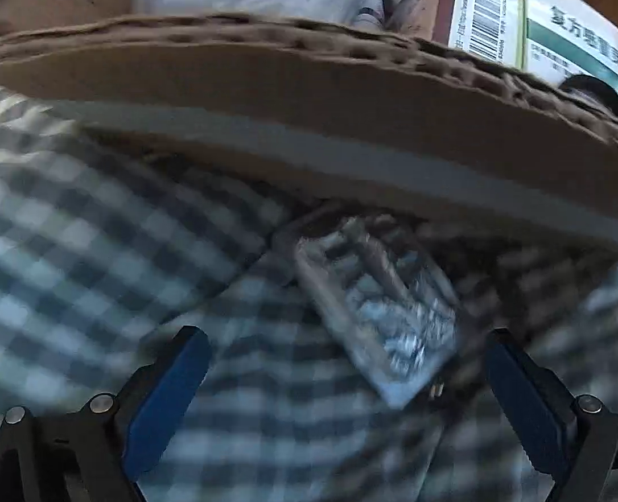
estimated 3D distance, the spot at pixel (196, 206) to the spot at pixel (613, 404):
16.6cm
depth to the spot at pixel (153, 92):
6.4cm
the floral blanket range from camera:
Not visible
depth reading for the silver foil pack:
13.4cm
